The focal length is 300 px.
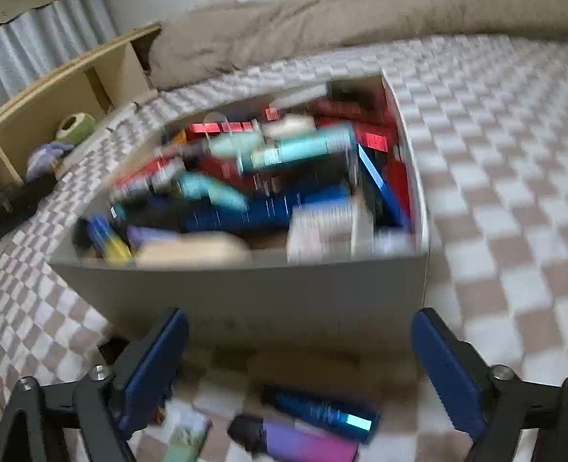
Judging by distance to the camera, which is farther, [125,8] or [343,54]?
[125,8]

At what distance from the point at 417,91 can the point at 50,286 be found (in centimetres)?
69.6

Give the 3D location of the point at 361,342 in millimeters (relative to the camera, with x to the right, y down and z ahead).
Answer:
(48, 69, 172)

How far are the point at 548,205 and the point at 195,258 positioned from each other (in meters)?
0.31

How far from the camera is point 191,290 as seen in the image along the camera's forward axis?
16.1 cm

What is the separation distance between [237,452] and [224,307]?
4.00 inches

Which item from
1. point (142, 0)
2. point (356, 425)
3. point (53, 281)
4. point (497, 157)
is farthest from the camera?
point (142, 0)

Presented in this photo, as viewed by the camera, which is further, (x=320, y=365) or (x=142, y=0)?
(x=142, y=0)

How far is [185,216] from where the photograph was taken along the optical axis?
0.615ft

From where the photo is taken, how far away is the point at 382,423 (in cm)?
14.8

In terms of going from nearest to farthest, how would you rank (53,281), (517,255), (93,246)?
(517,255) → (93,246) → (53,281)

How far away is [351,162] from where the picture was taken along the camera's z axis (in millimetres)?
165

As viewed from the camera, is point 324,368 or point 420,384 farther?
point 324,368

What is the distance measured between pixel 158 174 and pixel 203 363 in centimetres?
15.5

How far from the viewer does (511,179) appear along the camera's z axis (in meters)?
0.25

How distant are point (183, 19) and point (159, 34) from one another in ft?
0.77

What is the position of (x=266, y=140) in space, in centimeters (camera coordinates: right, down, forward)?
(-1.4, -7.2, 23.2)

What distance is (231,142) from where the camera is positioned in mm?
251

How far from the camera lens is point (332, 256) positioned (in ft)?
0.40

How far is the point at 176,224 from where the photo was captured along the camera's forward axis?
0.19 meters

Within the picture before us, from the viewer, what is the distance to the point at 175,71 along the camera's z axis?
960 millimetres

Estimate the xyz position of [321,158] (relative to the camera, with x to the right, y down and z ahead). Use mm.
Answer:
(23, -45, 179)

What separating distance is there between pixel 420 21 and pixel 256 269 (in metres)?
0.95
